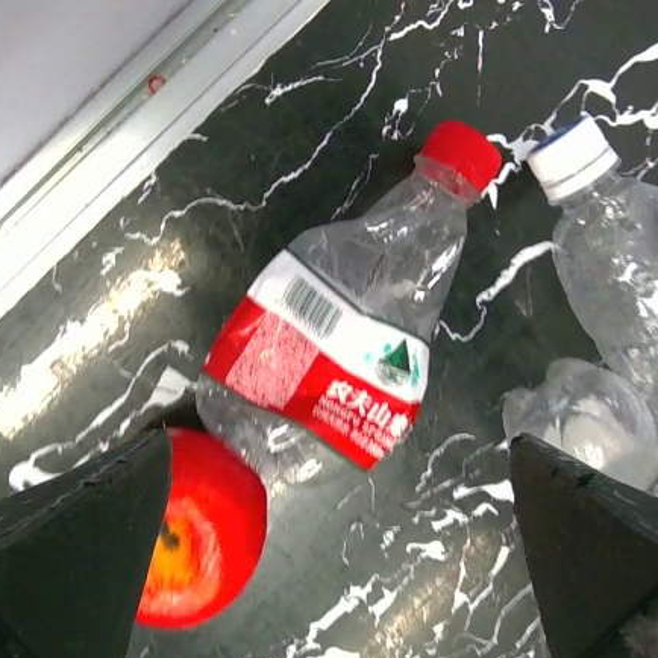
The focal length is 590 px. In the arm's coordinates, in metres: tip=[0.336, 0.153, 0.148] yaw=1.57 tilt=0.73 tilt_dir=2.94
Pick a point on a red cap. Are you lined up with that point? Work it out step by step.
Red cap: pixel (455, 144)
Spot straight below the gripper: (297, 377)
Offset right in the image ≈ 0.062 m
Offset up in the image ≈ 0.094 m
Image right, in the arm's axes = (cos(yaw), sin(yaw)) = (cos(1.57), sin(1.57)) = (0.001, 1.000)
Image up, in the arm's axes = (-sin(yaw), cos(yaw)) = (-1.000, 0.001)
Move = offset right · image right + offset up · image up = 0.062 · (0.001, 1.000) + 0.094 · (-1.000, 0.001) = (-0.094, 0.062) m
Target = tip + move = (0.336, 0.153) + (-0.094, 0.062) = (0.242, 0.215) m
Distance to move = √((-0.094)² + 0.062²) = 0.113 m
Lined up (within 0.02 m)? 0.113 ≥ 0.02, so no
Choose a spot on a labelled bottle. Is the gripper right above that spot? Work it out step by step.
Labelled bottle: pixel (314, 378)
Spot straight below the gripper: (297, 377)
Offset right in the image ≈ 0.007 m
Offset up in the image ≈ 0.000 m
Image right, in the arm's axes = (cos(yaw), sin(yaw)) = (cos(1.57), sin(1.57)) = (0.001, 1.000)
Image up, in the arm's axes = (-sin(yaw), cos(yaw)) = (-1.000, 0.001)
Move = offset right · image right + offset up · image up = 0.007 · (0.001, 1.000) + 0.000 · (-1.000, 0.001) = (0.000, 0.007) m
Target = tip + move = (0.336, 0.153) + (0.000, 0.007) = (0.336, 0.160) m
Distance to move = √(0.000² + 0.007²) = 0.007 m
Lined up (within 0.02 m)? 0.007 < 0.02, so yes
